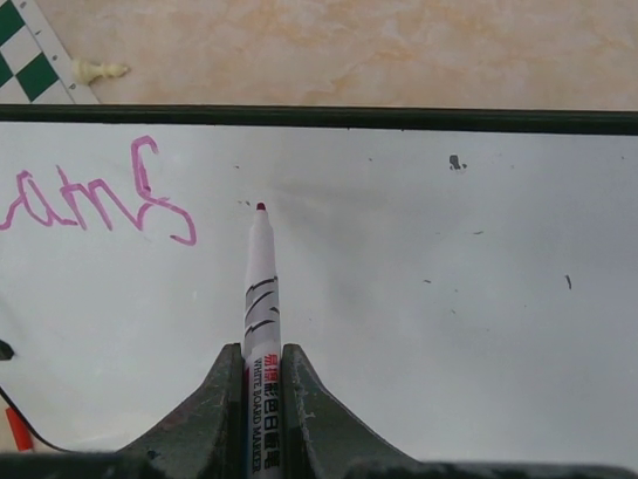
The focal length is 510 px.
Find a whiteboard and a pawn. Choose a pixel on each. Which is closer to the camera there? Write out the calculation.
Whiteboard: at (527, 274), depth ≈ 17.8 cm
Pawn: at (86, 70), depth ≈ 45.8 cm
Comparison: 17.8 < 45.8
Answer: whiteboard
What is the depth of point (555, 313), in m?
0.19
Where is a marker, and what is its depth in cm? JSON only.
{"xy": [261, 321], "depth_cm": 13.5}
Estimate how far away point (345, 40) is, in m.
0.41
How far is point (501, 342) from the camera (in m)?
0.20
